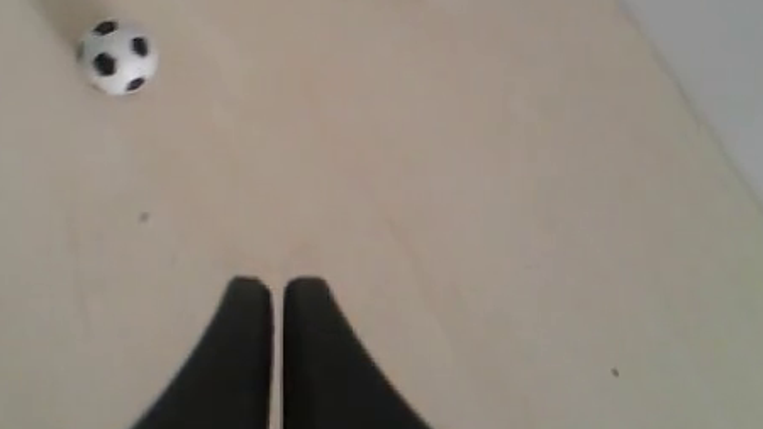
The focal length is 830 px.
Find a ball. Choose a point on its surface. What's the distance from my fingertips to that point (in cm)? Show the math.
Where the fingertips would meet: pixel (287, 336), depth ≈ 12.0 cm
Ball: pixel (117, 55), depth ≈ 37.0 cm
Forward = object depth − fingertip depth = 37.0 − 12.0 = 25.0 cm
Right of the fingertips ≈ -7.6 cm
Down from the fingertips ≈ -5.8 cm
Total distance = √(forward² + right² + down²) = √(25.0² + (-7.6)² + (-5.8)²) = 26.8 cm
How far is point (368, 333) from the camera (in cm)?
40.7
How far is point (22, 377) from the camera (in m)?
0.344
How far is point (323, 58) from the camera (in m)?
0.450
